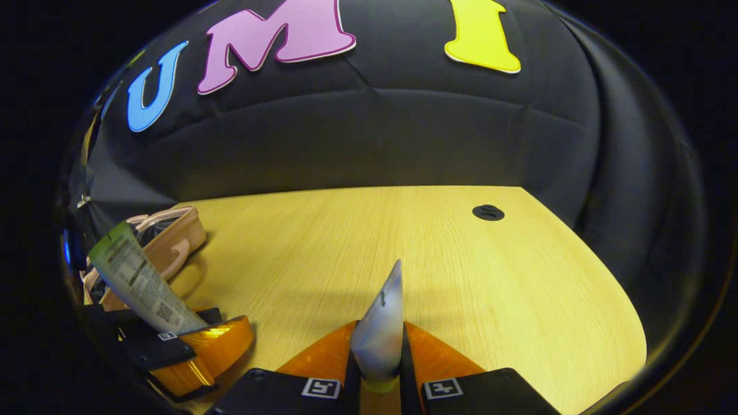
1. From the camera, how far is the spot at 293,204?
Somewhere near 44.8 cm.
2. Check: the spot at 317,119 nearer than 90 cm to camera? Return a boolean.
True
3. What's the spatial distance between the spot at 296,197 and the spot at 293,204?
~3.9 cm
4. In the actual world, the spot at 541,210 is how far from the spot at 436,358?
Straight line: 40.0 cm.
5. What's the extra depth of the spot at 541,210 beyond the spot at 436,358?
Roughly 24.9 cm farther from the camera.
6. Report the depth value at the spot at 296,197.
Roughly 48.2 cm.
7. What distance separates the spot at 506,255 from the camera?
The spot at 506,255 sits about 23.5 cm away.
